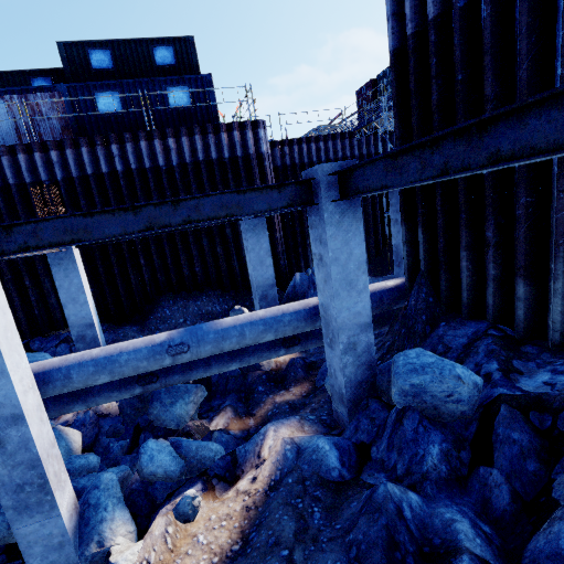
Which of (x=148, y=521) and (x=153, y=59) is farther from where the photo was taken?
(x=153, y=59)

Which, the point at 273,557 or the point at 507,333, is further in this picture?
the point at 507,333

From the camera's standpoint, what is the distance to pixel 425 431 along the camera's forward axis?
434 centimetres

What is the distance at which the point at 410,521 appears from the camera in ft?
11.1

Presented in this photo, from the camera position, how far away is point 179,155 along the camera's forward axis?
13.6 m

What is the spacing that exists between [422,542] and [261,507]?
2.20 meters

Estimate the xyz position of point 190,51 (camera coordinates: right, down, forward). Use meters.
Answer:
(-4.48, -11.06, 17.81)

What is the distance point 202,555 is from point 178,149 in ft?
42.4

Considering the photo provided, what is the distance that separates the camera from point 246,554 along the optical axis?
3.96 metres

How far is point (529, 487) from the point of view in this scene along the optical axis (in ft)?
11.6

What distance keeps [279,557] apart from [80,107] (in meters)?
16.8

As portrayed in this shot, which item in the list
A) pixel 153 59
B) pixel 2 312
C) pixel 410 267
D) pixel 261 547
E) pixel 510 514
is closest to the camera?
pixel 510 514

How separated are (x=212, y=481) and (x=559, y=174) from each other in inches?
259

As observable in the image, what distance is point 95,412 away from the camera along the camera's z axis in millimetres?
7823

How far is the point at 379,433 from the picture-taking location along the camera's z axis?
5127 millimetres

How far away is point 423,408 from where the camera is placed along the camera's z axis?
454cm

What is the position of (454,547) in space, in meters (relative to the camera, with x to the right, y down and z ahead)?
(1.57, 2.44, 3.13)

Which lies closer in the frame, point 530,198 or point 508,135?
point 508,135

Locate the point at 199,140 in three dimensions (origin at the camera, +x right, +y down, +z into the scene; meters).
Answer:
(-3.16, -5.27, 13.65)

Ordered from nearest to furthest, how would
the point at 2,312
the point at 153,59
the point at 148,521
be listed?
the point at 2,312
the point at 148,521
the point at 153,59

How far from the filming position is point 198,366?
7.42m

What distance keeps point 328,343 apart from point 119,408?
550 centimetres

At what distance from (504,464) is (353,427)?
224 cm
